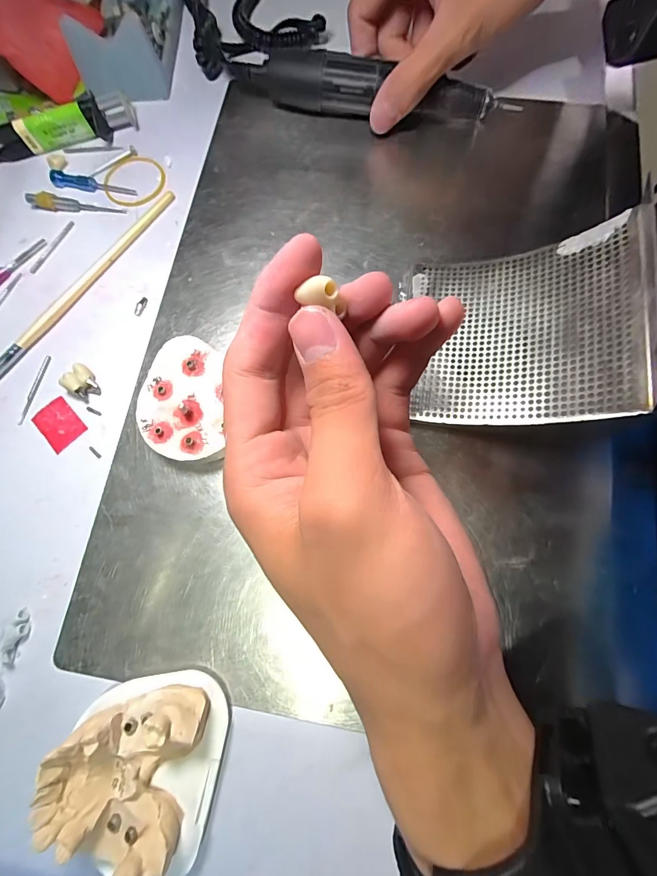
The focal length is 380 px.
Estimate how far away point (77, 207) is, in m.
0.24
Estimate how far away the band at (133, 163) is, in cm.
25.6
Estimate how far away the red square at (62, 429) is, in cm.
21.3
